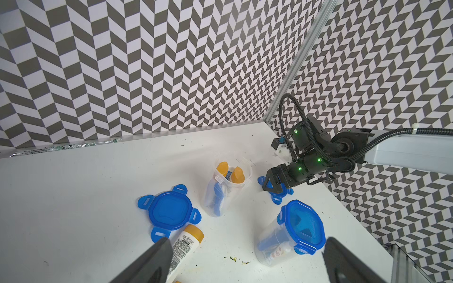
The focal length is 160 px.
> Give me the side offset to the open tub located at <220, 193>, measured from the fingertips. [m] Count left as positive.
+0.039
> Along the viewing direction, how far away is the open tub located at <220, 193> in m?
0.318
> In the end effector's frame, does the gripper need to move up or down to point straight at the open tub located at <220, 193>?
down
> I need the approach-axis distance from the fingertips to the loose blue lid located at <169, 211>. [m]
0.187
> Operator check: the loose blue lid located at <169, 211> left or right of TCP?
left
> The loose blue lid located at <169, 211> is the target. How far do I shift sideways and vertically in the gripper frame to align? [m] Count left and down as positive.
[+0.154, +0.175]
